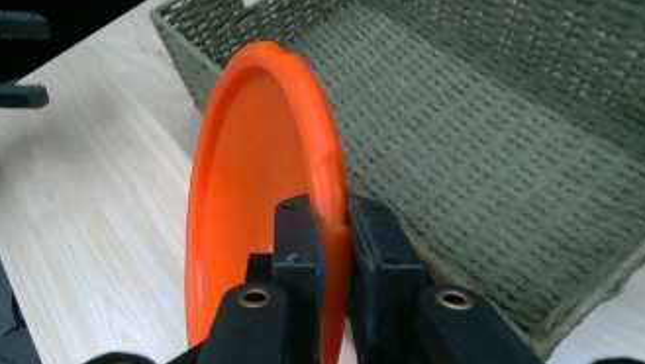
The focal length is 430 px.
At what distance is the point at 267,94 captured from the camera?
196mm

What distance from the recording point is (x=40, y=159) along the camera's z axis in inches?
17.97

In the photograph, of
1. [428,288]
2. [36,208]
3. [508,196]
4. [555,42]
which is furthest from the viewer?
[36,208]

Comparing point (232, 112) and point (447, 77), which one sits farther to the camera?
point (447, 77)

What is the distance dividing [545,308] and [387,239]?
0.910ft

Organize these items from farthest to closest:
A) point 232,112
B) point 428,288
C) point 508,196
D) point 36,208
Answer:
point 36,208 > point 508,196 > point 232,112 > point 428,288

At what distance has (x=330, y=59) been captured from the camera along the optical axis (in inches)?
18.37

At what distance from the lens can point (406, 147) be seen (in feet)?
1.297

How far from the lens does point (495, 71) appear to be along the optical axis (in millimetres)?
429

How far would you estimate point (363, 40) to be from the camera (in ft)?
1.560

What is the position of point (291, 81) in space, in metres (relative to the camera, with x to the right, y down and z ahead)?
(-0.010, -0.030, 0.129)

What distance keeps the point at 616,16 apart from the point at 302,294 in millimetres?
371

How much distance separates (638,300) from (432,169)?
0.169 metres

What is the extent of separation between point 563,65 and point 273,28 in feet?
0.921

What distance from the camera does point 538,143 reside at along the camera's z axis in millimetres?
381

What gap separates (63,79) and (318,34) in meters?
0.333

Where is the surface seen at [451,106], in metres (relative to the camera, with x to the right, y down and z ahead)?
(0.120, -0.071, 0.414)

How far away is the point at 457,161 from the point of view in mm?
382

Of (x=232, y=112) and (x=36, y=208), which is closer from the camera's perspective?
(x=232, y=112)

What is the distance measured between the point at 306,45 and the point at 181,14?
0.148 meters

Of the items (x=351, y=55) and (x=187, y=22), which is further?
(x=351, y=55)

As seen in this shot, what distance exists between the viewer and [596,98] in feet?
1.277

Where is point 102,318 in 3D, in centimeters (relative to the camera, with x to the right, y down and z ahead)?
(-18.9, 11.7, 34.6)
